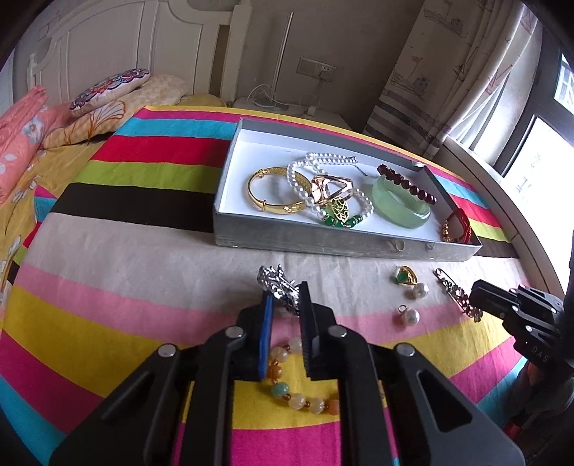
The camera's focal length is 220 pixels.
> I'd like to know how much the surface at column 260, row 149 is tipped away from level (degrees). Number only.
4
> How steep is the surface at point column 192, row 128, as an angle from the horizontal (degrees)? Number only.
0
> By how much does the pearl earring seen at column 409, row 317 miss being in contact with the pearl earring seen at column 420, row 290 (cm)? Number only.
1.5
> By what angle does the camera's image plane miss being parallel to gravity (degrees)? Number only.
47
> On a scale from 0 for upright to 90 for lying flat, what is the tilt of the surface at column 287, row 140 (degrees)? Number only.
21
